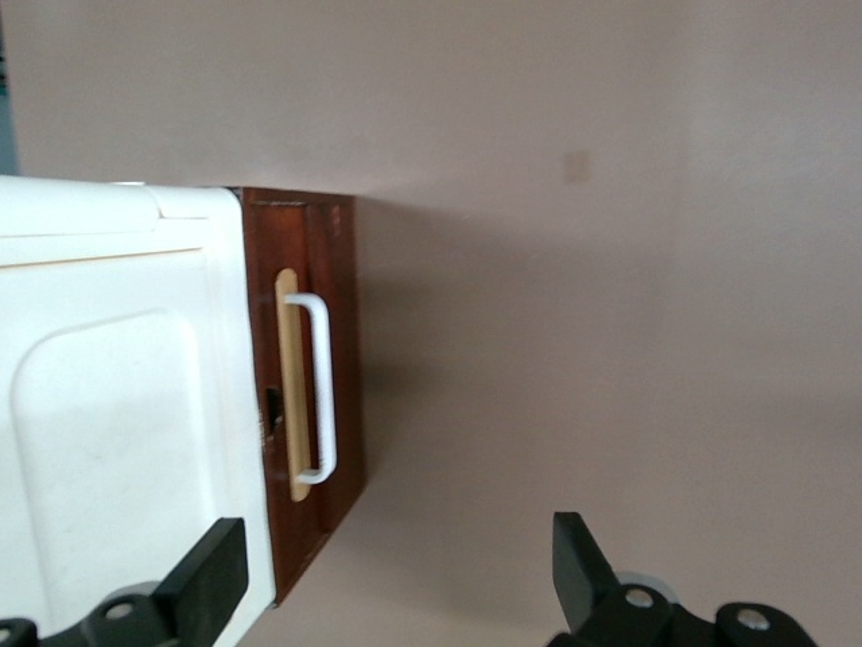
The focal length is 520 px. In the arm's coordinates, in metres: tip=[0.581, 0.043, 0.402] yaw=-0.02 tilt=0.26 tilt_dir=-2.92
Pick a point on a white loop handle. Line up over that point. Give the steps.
White loop handle: at (322, 391)
Where the gripper would land: (516, 296)
Offset right in the picture ≈ -0.146 m
Offset up in the picture ≈ -0.060 m
Picture right, in the arm's axes = (cos(yaw), sin(yaw)) = (cos(-0.02), sin(-0.02)) = (1.000, -0.020)
Picture up, in the arm's axes = (-sin(yaw), cos(yaw)) = (0.020, 1.000)
Move = offset right × picture right + offset up × picture up = -0.146 × (1.000, -0.020) + (-0.060) × (0.020, 1.000) = (-0.147, -0.057) m
New position = tip + move = (0.581, 0.043) + (-0.147, -0.057) = (0.434, -0.014) m
Length of the move = √((-0.147)² + (-0.057)²) = 0.158 m
Lined up before the move (within 0.02 m)? 0.158 ≥ 0.02, so no
